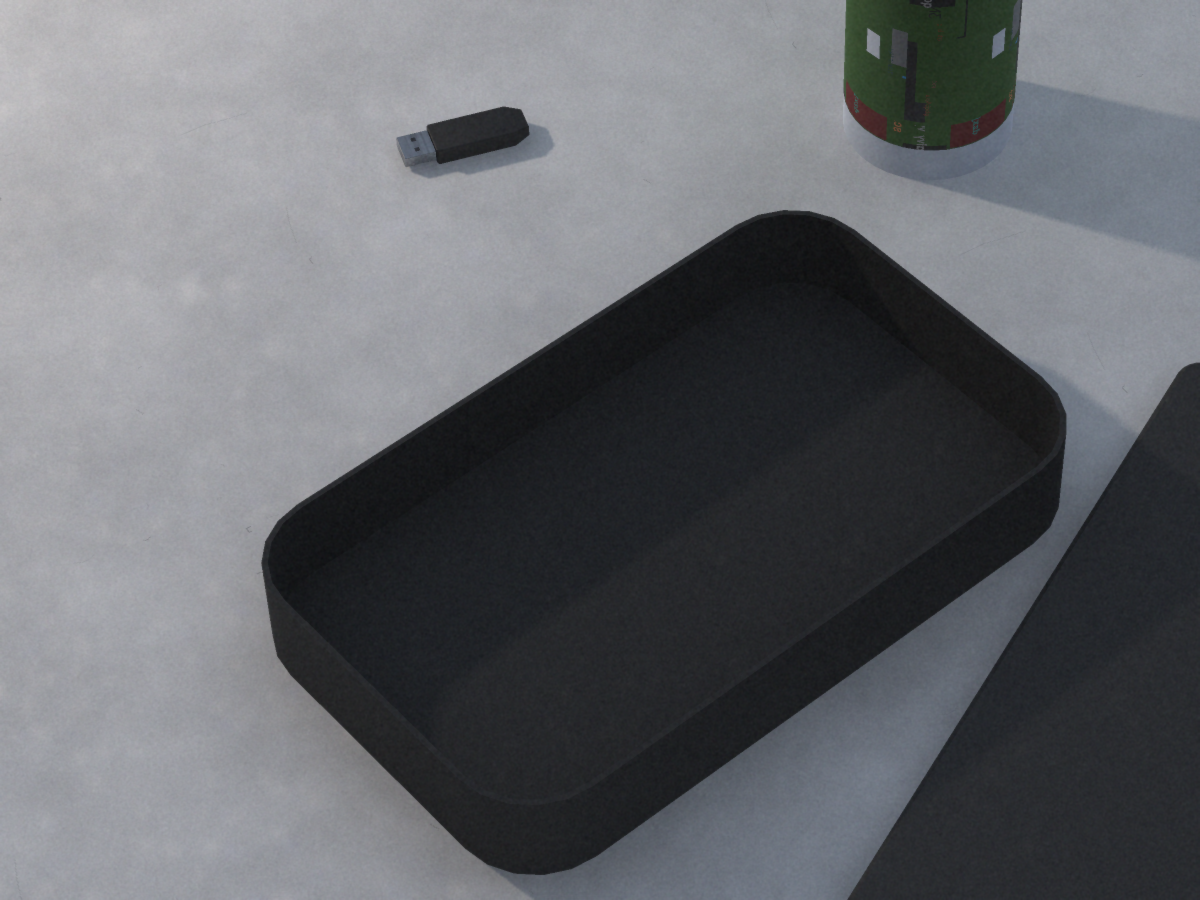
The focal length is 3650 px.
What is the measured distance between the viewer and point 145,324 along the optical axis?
128.6 cm

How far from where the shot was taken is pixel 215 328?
1.284 meters

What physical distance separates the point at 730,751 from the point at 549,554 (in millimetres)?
101

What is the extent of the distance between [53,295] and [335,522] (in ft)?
0.543

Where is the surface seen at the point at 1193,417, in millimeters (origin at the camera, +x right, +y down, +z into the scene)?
(199, -11, 1228)

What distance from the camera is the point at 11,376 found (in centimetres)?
127.2

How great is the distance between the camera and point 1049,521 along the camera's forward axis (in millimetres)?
1211

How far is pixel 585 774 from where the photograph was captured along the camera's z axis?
115.0 centimetres

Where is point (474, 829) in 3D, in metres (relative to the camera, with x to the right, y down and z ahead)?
(-0.039, 0.117, 1.122)

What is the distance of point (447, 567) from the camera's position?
1206mm

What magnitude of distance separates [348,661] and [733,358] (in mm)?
182

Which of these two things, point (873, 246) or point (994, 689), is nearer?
point (994, 689)

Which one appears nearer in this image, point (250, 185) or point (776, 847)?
point (776, 847)

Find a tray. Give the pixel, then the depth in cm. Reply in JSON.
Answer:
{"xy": [661, 536], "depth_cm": 121.2}

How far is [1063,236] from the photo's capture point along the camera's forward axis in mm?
1302

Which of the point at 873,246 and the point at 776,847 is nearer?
the point at 776,847

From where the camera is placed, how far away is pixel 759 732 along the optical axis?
1.157m

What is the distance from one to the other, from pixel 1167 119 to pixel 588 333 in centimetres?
25.1
